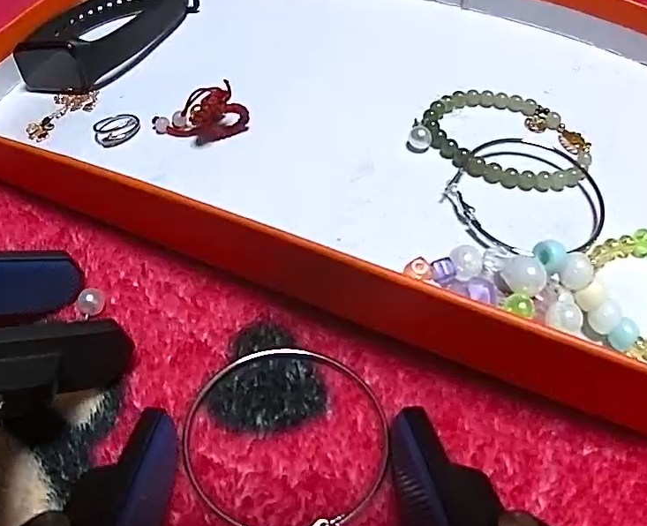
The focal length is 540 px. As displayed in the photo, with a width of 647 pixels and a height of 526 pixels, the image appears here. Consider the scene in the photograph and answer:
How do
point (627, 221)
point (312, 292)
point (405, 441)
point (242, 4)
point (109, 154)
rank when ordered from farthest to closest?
point (242, 4) → point (109, 154) → point (627, 221) → point (312, 292) → point (405, 441)

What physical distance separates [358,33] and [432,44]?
3.3cm

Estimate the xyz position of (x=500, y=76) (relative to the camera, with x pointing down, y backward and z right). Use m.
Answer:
(-0.077, -0.205, 0.073)

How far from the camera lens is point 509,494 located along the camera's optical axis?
4.46 inches

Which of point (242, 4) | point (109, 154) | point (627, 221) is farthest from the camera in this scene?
point (242, 4)

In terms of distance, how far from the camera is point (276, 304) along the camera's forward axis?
0.482ft

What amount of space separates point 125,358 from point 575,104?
18.6 cm

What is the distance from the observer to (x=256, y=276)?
144mm

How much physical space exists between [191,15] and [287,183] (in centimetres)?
14.0

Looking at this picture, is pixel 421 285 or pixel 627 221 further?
pixel 627 221

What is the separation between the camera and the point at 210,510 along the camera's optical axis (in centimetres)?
11.1

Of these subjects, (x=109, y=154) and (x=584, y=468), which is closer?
(x=584, y=468)

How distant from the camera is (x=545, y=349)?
10.8cm

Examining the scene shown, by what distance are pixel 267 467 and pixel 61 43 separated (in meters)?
0.19

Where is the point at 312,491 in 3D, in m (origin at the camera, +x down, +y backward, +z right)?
(0.052, -0.116, -0.002)

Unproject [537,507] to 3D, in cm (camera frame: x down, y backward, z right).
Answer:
(5.6, -11.1, 5.1)

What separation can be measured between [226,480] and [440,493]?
0.175 feet

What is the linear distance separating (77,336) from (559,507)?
0.12 metres

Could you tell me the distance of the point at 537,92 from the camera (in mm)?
198

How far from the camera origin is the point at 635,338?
0.12 metres

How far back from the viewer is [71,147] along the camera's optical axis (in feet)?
0.63

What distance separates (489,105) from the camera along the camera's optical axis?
19.2 centimetres

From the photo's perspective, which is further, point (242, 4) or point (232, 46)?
point (242, 4)
